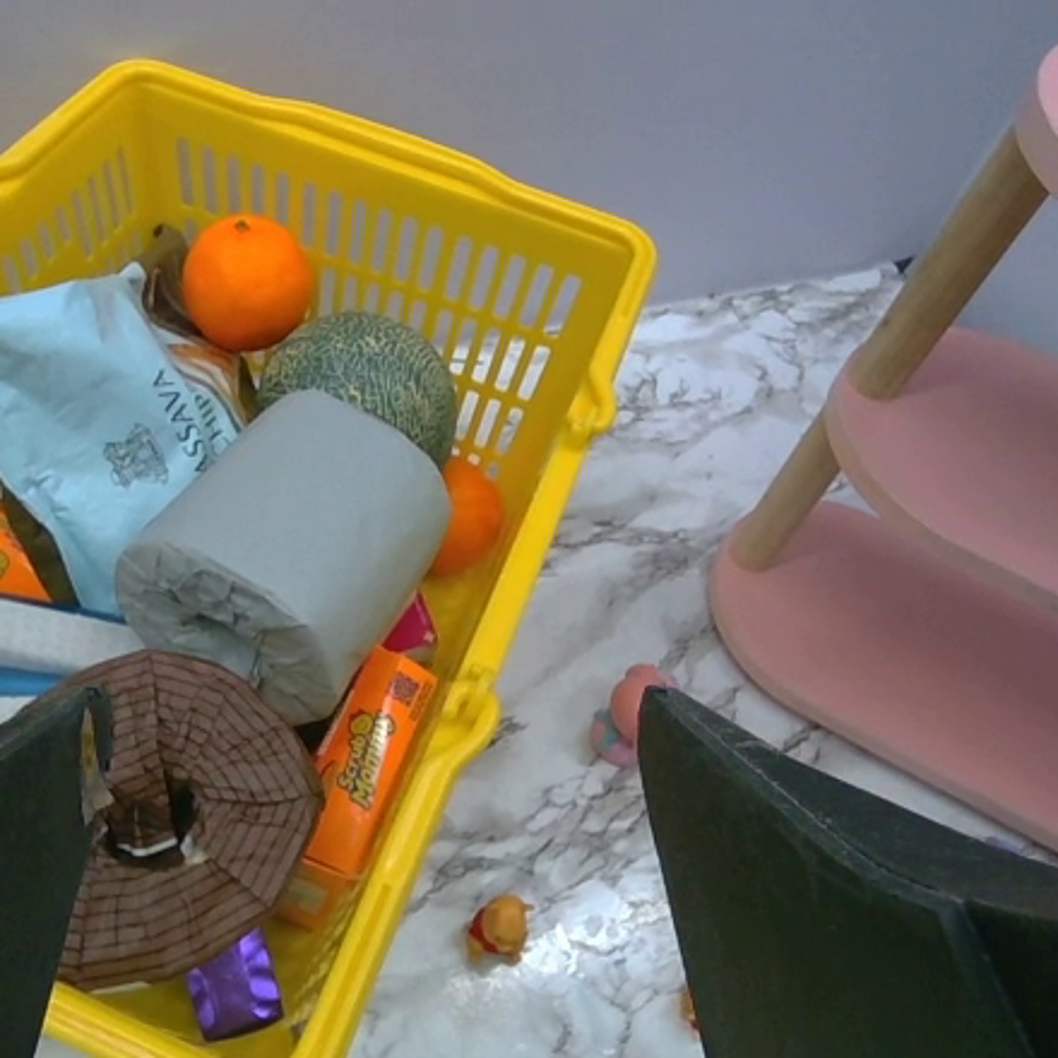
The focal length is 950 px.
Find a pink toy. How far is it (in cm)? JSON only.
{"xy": [614, 727], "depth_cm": 57.5}
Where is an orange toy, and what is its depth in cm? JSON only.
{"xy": [251, 277], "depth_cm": 52.1}
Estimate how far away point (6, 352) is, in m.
0.397
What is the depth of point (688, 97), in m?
0.673
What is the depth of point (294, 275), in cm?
53.3
